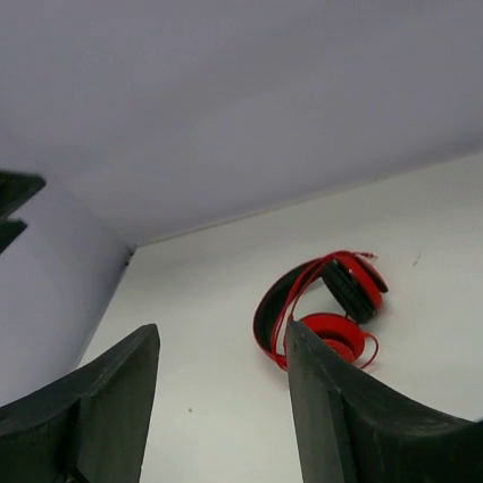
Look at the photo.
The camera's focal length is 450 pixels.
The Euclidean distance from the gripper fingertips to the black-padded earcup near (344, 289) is 16 in.
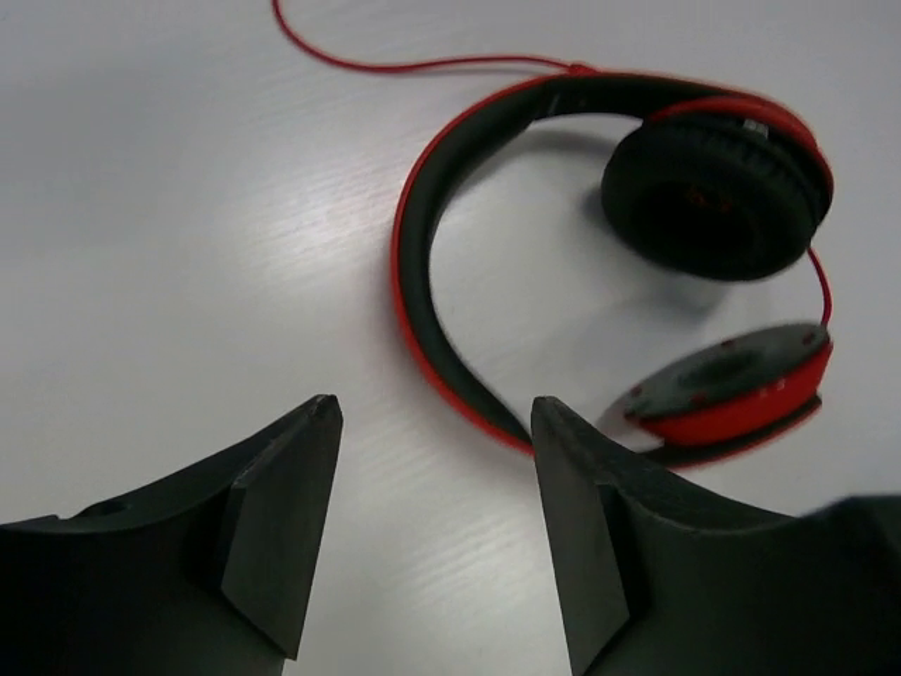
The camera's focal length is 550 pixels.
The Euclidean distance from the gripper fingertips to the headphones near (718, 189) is 6 in.
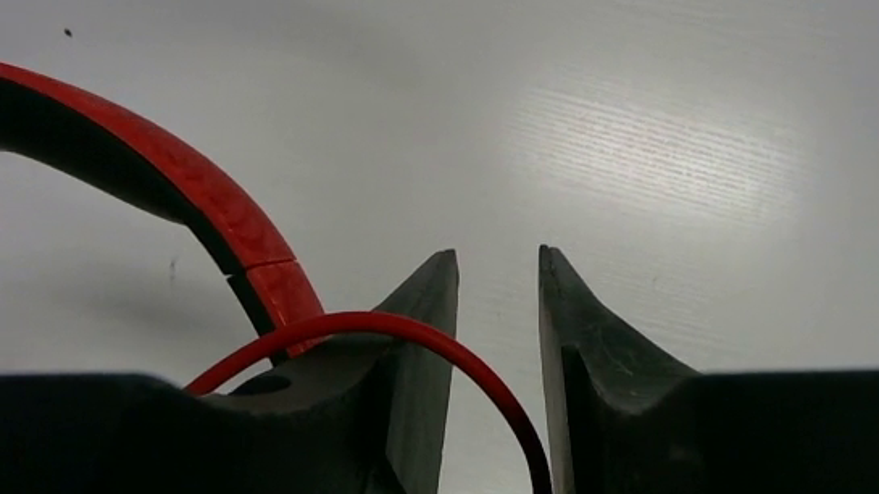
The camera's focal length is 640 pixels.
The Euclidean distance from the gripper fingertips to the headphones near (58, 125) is 4 in.
